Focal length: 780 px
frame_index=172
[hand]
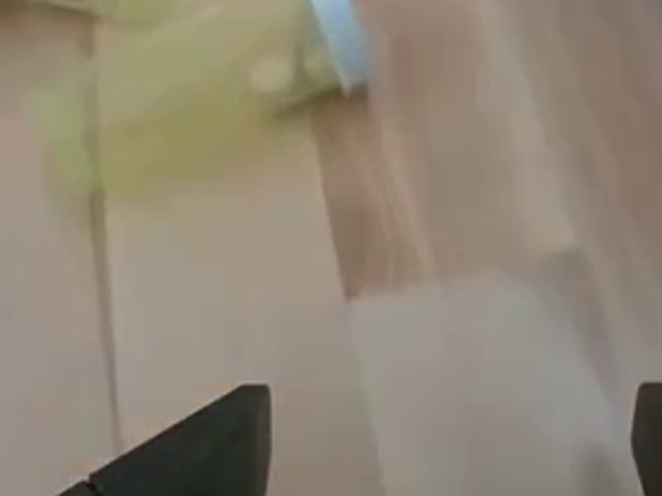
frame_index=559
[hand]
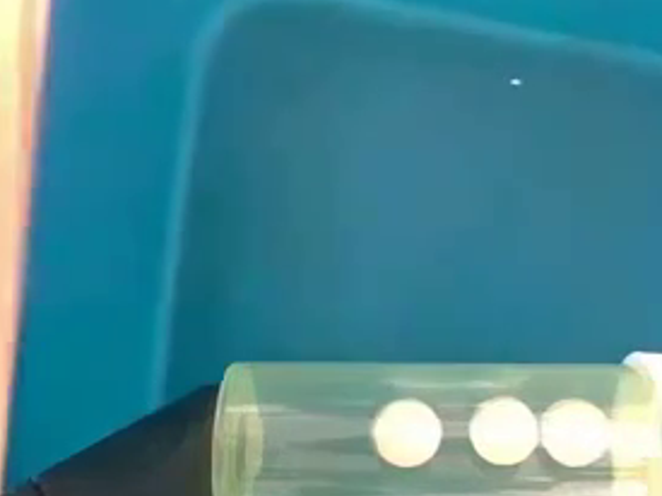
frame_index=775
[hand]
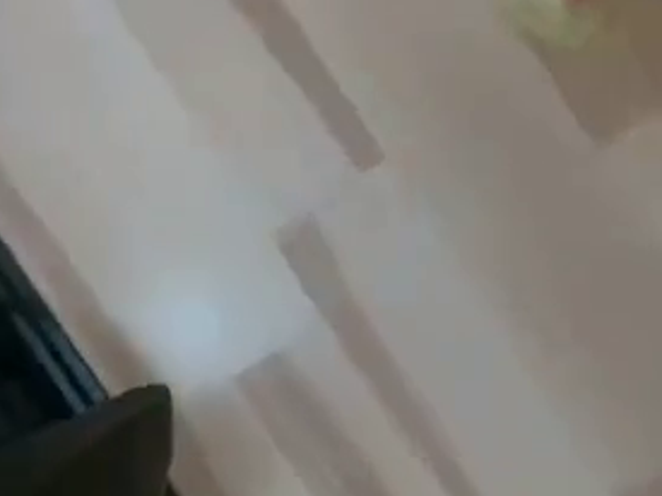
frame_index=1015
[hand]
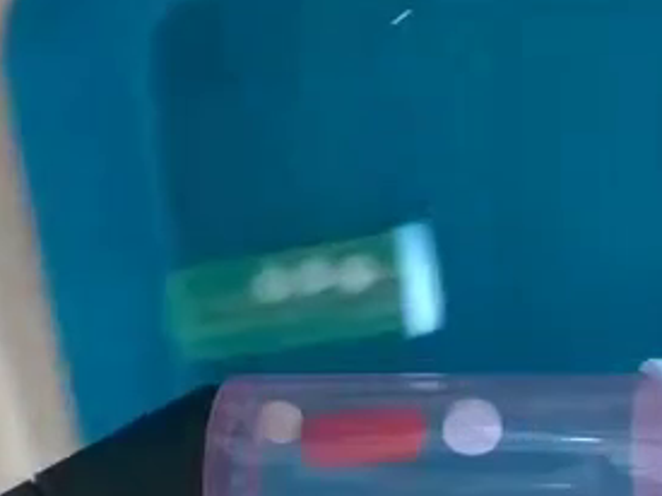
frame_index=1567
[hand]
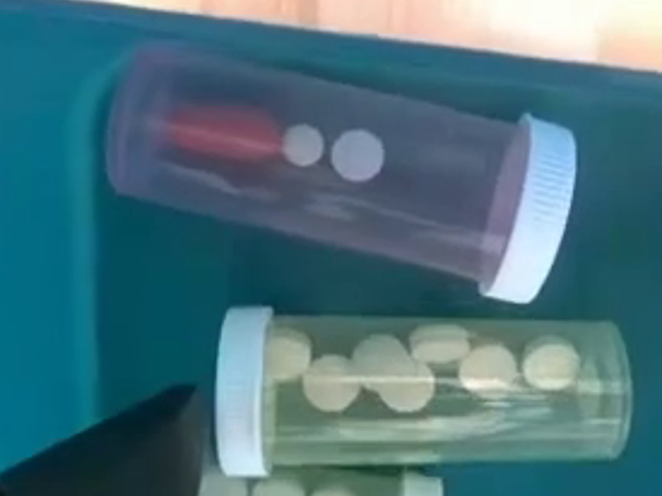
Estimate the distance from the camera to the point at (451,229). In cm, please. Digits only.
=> 11.2
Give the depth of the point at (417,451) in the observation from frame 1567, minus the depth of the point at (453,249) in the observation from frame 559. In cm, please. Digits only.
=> -2.7
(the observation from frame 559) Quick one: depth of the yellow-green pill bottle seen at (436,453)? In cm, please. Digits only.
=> 9.4
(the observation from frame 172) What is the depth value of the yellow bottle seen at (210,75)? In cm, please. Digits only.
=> 16.9
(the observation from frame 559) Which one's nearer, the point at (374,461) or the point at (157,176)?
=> point at (374,461)
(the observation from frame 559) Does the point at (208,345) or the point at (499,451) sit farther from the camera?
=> point at (208,345)
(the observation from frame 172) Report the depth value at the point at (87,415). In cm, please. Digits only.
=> 14.3
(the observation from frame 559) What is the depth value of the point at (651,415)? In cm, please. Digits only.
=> 9.3
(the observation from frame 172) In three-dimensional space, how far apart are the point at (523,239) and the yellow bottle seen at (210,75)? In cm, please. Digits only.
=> 7.5
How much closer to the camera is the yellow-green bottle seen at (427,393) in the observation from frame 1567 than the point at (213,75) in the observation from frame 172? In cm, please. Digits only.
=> 4.9
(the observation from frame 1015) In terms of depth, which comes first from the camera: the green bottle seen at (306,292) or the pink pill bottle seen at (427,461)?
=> pink pill bottle
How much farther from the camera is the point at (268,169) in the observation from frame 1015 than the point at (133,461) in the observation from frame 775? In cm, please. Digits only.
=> 9.7
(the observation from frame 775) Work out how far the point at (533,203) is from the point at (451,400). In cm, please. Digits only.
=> 5.9
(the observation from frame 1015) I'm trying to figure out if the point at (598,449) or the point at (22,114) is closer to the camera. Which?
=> point at (598,449)
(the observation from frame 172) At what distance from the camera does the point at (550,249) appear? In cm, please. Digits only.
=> 14.0
